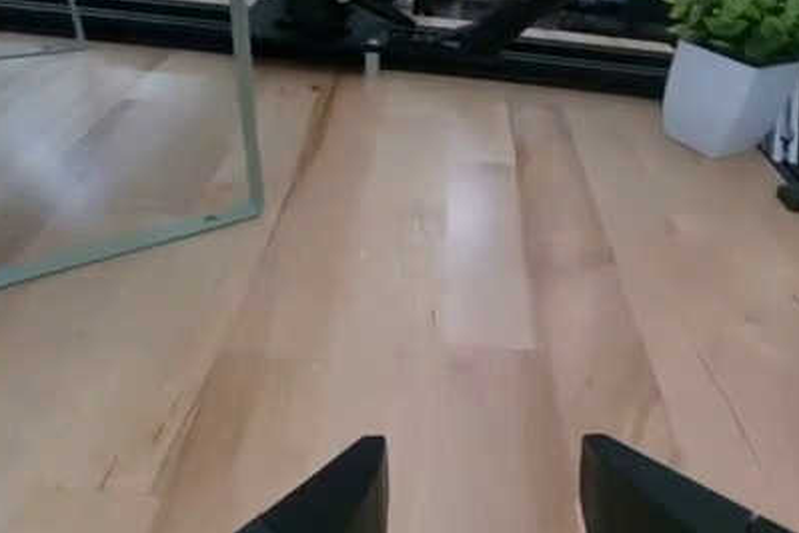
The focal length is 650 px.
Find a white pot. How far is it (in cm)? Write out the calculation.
Pixel: (725, 93)
Endpoints: (666, 93), (780, 114)
Size in the image = √((780 - 666)² + (114 - 93)²) = 116 px
Physical size ≈ 8.2 cm
Distance from the camera = focal length × physical size / size in the image = 650 × 8.2 / 116 = 45.9 cm
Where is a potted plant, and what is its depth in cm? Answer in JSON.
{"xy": [751, 33], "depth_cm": 41.1}
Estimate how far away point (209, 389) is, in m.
0.248
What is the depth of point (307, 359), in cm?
26.6
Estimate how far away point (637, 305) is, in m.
0.319
